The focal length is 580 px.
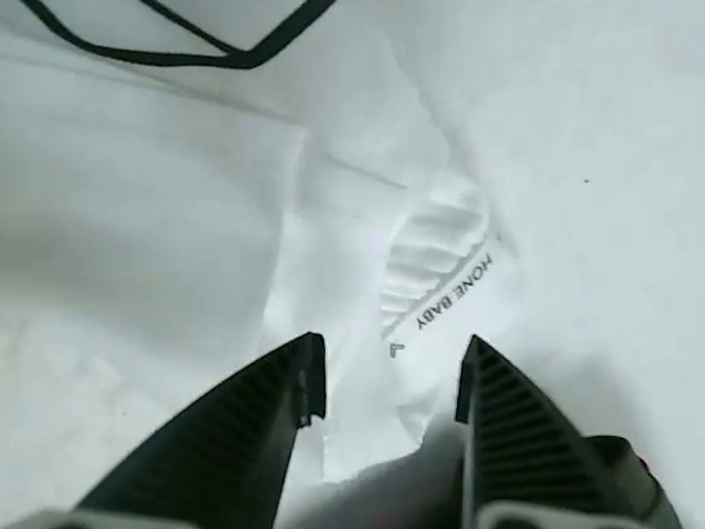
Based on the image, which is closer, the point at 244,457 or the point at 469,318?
the point at 244,457

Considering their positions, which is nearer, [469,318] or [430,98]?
[430,98]

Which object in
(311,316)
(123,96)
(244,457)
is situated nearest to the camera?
(244,457)

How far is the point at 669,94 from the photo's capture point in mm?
173

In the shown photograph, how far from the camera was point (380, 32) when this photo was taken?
0.157m

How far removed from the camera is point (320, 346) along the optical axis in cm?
13.8

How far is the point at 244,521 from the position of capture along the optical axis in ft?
0.286

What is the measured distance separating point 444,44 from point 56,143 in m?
0.107

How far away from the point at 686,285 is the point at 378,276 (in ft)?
0.343

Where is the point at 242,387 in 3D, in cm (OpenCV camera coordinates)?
(-2.1, 2.4, 11.3)

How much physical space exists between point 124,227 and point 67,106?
0.034 metres

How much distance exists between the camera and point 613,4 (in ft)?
0.532

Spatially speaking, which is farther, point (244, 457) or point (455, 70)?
point (455, 70)

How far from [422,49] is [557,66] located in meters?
0.039

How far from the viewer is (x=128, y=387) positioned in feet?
0.592

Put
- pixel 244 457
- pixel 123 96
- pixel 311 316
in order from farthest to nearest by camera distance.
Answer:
pixel 311 316 > pixel 123 96 > pixel 244 457

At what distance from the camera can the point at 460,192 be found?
0.174 m

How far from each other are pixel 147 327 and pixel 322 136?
7.7cm

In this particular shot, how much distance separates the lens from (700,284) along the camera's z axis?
7.69 inches

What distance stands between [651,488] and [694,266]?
0.073m

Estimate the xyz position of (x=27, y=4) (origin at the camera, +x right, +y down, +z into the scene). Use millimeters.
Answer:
(-80, -64, 144)

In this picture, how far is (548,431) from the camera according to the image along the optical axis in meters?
0.096

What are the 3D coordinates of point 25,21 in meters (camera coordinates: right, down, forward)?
(-0.081, -0.060, 0.145)
